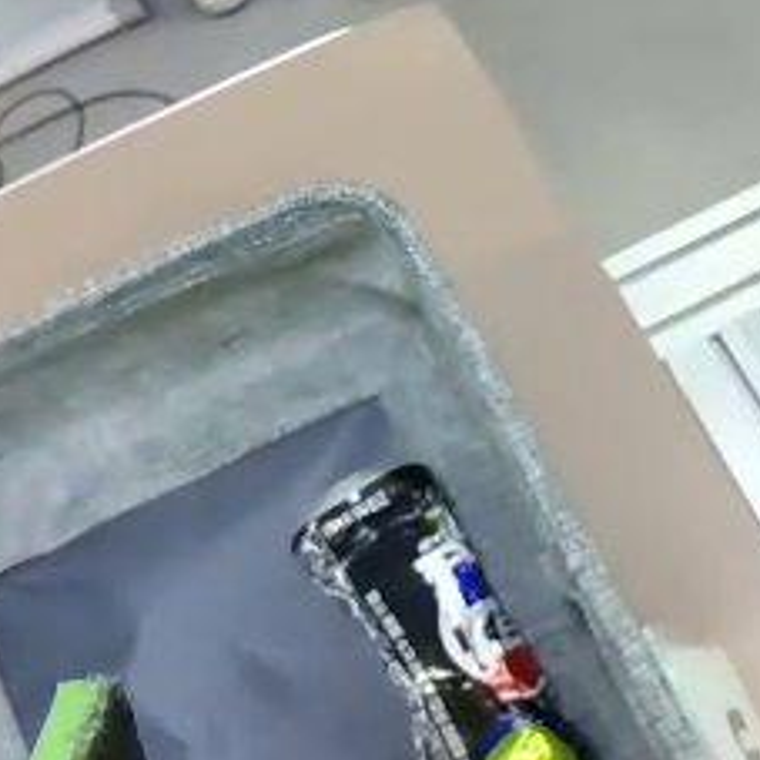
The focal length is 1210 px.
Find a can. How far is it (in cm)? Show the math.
Pixel: (386, 547)
Edges: (387, 672), (506, 612)
Size in the image = √((506 − 387)² + (672 − 612)²) = 133 px
Actual size ≈ 3.9 cm
Depth = focal length × actual size / size in the image = 1210 × 3.9 / 133 = 35.5 cm
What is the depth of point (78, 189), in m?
0.48
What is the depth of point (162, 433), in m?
0.42
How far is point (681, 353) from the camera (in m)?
0.56
